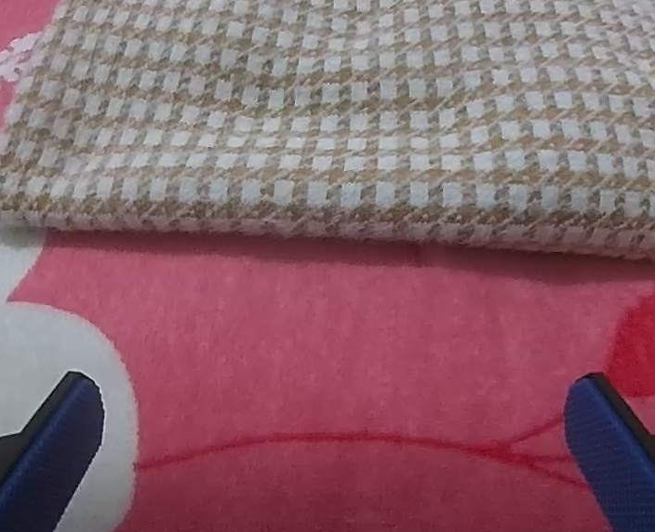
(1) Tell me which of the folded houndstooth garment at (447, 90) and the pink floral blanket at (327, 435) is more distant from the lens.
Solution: The folded houndstooth garment.
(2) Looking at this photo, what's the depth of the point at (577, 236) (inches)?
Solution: Around 8 in.
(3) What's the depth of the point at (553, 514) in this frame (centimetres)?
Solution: Around 18 cm.
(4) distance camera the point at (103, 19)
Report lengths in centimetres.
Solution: Around 24 cm.
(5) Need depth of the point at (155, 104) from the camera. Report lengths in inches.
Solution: Around 9 in.
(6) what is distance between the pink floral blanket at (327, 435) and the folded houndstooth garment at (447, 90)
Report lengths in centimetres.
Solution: Around 15 cm.
